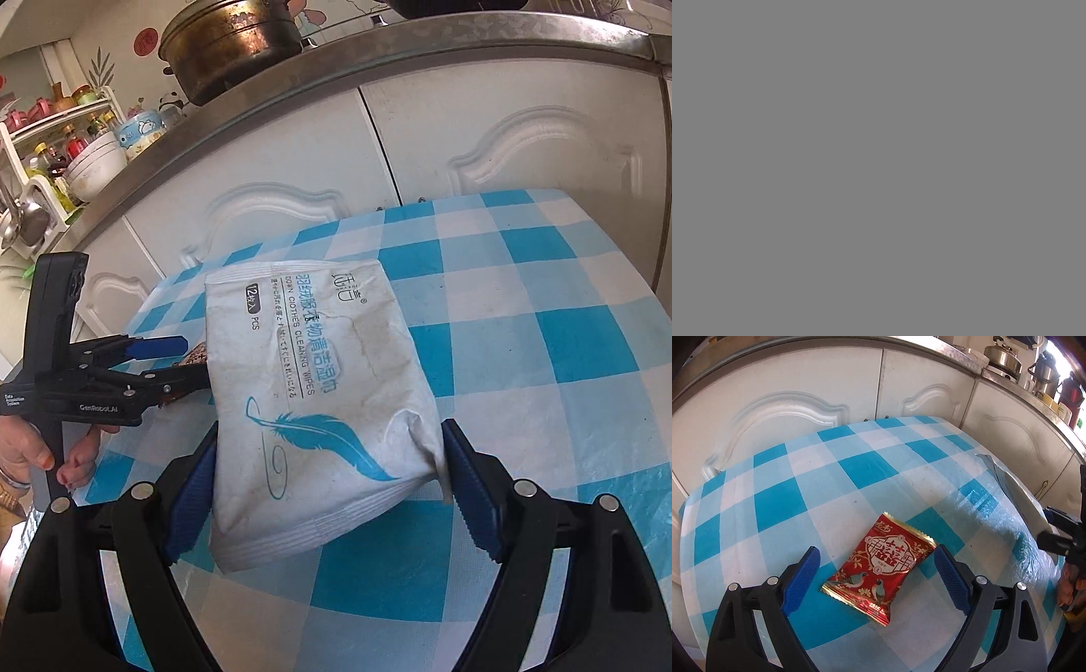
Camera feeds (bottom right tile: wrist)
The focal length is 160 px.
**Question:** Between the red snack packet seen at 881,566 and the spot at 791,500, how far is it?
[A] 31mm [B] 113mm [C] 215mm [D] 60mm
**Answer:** B

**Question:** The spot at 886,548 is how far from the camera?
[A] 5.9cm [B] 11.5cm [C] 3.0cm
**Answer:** B

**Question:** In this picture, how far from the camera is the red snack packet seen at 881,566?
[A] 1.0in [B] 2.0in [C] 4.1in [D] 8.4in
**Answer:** C

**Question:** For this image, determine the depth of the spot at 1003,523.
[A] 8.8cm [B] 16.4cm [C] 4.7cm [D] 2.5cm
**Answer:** B

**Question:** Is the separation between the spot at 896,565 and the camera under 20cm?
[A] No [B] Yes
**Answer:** B

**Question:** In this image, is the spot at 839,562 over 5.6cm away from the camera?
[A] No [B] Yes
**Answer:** B

